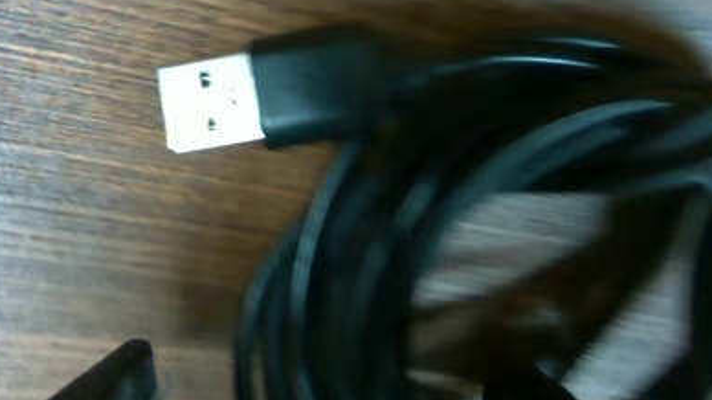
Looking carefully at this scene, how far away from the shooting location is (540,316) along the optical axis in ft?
0.399

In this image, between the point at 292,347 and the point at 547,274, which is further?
the point at 547,274

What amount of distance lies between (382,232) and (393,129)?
0.60 inches

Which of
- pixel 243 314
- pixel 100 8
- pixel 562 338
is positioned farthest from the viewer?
pixel 562 338

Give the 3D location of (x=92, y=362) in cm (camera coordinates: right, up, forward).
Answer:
(-4.7, -2.9, 10.5)

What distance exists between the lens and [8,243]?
0.091 m

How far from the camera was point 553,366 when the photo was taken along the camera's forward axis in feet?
0.424

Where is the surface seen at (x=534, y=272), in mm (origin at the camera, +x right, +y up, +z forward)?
(34, -14, 116)

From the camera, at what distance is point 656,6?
0.096 meters

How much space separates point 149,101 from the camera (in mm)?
86

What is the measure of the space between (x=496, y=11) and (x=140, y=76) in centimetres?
5.4

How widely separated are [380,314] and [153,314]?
42 millimetres

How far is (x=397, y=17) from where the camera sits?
87 millimetres

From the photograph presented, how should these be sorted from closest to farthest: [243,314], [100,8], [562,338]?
[100,8] < [243,314] < [562,338]

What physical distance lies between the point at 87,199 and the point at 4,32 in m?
0.027

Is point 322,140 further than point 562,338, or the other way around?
point 562,338

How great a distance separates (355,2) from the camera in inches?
3.35

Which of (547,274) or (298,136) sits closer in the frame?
(298,136)

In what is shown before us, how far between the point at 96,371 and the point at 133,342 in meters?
0.011

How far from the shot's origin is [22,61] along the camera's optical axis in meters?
0.079

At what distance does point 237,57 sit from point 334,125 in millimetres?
17

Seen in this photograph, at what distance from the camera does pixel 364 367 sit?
0.089 meters

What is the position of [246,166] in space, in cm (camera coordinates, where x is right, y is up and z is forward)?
(-1.7, 0.5, 9.4)
